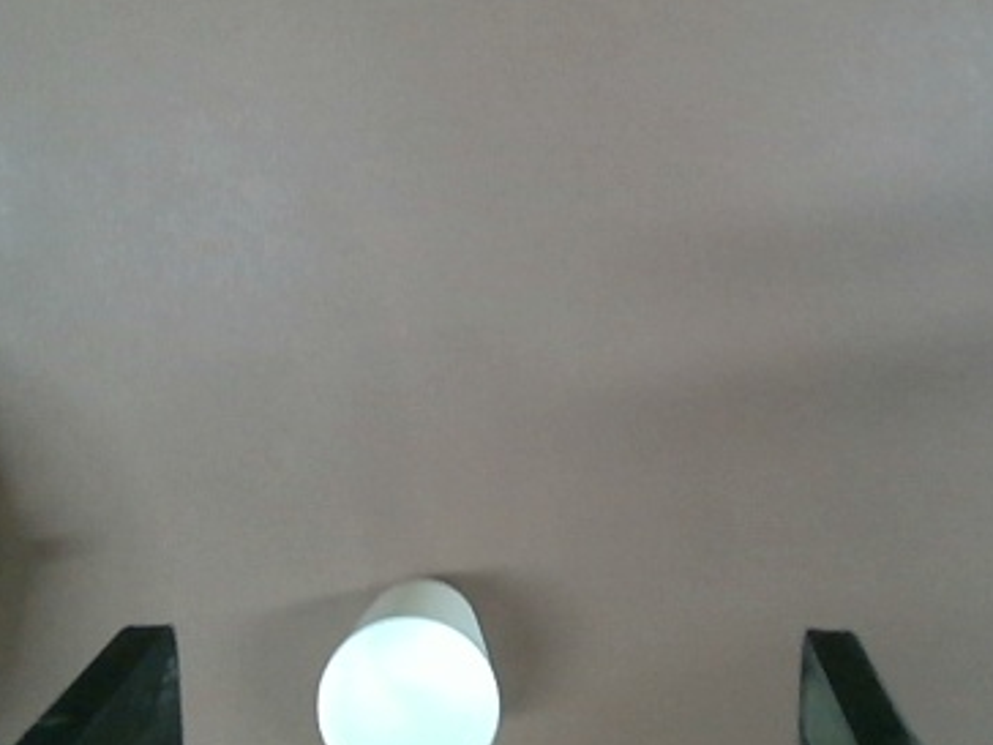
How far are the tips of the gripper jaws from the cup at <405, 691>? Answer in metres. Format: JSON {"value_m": 0.301}
